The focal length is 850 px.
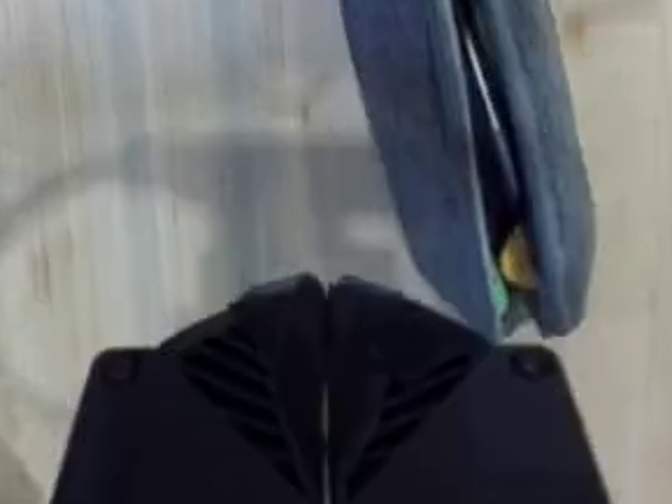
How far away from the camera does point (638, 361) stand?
427 millimetres

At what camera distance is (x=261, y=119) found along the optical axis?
0.386 m

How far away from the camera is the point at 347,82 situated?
0.386 meters

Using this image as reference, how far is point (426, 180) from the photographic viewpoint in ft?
1.113

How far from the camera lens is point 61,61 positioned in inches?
14.69

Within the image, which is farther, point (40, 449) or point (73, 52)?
point (40, 449)

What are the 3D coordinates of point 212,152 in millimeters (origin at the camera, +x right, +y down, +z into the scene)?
(-56, -46, 387)

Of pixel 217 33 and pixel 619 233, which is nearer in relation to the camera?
pixel 217 33

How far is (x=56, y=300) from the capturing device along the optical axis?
0.395 meters

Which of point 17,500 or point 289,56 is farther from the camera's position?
point 17,500

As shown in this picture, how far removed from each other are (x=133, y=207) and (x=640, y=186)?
239 millimetres

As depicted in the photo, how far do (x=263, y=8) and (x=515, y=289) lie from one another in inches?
6.49

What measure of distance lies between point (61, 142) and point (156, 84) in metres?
0.050

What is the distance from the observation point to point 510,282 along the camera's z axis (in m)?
0.333

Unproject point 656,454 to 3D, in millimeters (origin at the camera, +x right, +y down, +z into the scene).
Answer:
(163, 103, 439)

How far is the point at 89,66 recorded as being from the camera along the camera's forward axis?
37.5 cm

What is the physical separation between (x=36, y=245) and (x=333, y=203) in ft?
0.454

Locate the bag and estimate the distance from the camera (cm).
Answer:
(461, 94), 30.3 cm
